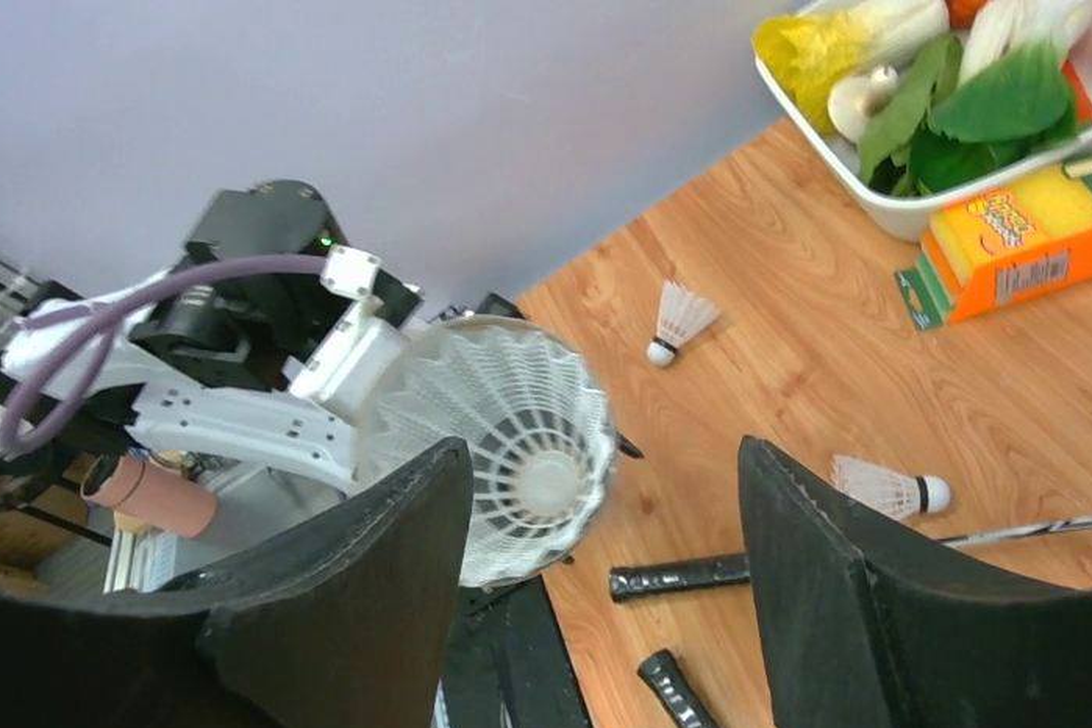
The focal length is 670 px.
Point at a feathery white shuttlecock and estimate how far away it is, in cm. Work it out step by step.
Location: (688, 313)
Edge pixels: (655, 364), (695, 293)
Apparent size = √((695 - 655)² + (364 - 293)²) = 81 px
True size ≈ 7.9 cm
Distance from the camera = focal length · true size / apparent size = 670 · 7.9 / 81 = 65.3 cm
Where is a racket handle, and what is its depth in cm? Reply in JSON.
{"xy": [660, 672], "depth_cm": 48.8}
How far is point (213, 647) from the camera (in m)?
0.054
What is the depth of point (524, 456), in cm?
17.3
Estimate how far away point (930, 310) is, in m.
0.572
